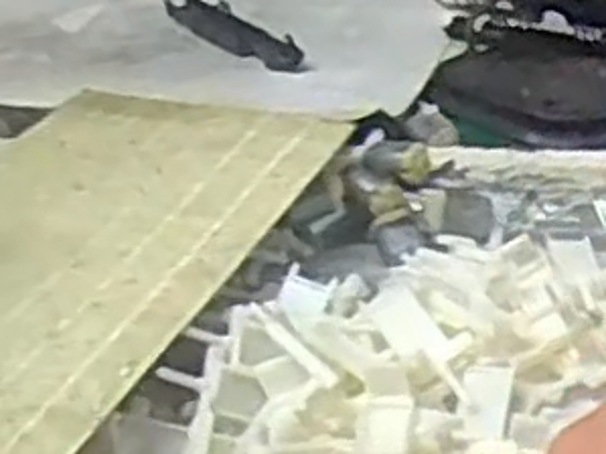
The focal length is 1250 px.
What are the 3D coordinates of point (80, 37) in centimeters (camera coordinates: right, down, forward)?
(-12.4, -10.7, 74.7)

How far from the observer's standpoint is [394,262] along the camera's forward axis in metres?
0.53

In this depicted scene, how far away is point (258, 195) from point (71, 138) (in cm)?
10.2

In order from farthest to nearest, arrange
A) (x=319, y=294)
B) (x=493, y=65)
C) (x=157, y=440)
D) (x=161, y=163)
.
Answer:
(x=493, y=65) > (x=161, y=163) > (x=319, y=294) > (x=157, y=440)

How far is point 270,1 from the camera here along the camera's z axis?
0.78 meters

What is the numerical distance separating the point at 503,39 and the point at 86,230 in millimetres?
299

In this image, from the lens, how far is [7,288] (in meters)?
0.47

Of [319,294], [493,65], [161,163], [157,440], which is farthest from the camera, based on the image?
[493,65]

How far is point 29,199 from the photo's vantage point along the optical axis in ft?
1.71

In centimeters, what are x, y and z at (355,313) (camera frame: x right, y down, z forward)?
(2.0, 3.3, 48.0)

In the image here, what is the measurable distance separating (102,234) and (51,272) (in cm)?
2.8

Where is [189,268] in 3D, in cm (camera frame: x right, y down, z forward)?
(-4.0, 1.5, 46.9)

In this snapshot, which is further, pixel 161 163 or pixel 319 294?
pixel 161 163

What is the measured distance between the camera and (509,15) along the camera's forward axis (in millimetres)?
730

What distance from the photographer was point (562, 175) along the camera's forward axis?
0.56 meters

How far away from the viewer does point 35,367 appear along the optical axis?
1.401 feet

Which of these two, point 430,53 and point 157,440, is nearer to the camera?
point 157,440

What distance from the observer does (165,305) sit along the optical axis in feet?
1.48

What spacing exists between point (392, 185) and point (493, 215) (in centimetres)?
4.6

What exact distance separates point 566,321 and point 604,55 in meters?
0.27

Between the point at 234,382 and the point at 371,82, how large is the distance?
0.27 m

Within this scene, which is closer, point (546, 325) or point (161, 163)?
point (546, 325)

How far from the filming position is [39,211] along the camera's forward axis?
20.23 inches
